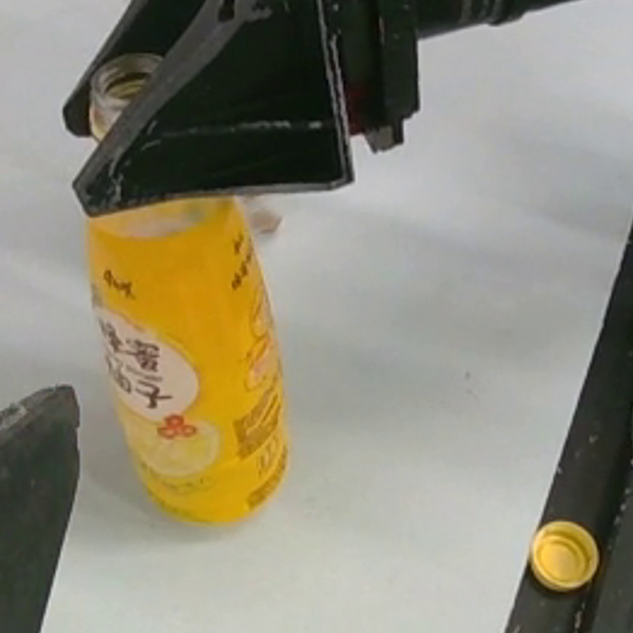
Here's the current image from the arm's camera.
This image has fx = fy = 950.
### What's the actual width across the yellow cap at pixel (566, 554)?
~3.1cm

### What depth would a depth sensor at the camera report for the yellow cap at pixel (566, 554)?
~43.4cm

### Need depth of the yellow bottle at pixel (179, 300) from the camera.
~31.3cm

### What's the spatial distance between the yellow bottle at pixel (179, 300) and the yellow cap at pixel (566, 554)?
~22.8cm

